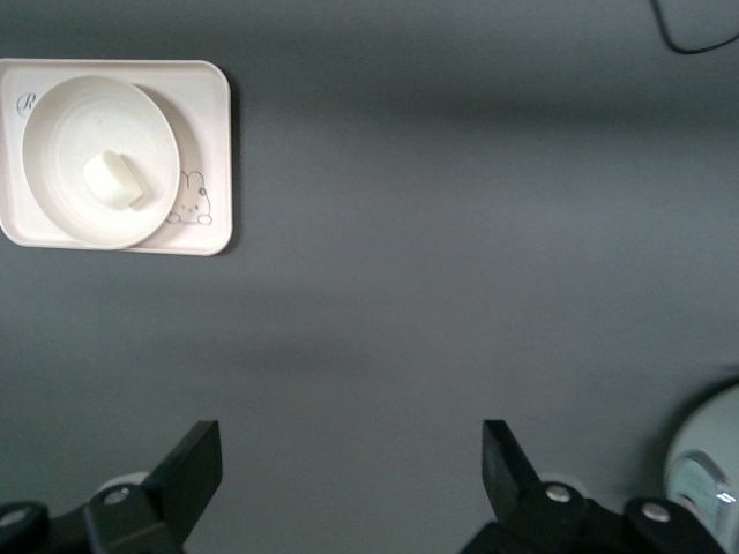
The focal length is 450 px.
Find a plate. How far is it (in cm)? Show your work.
Position in the image: (88, 115)
Edges: (101, 76), (101, 247)
Size in pixels = 247 - 76 = 171 px
Actual size ≈ 20.3 cm
Depth = focal length · actual size / size in pixels = 450 · 20.3 / 171 = 53.4 cm
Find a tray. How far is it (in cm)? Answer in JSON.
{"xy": [191, 91], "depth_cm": 51.6}
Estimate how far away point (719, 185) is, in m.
0.48
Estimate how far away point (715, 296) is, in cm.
49.7
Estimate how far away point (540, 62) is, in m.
0.47
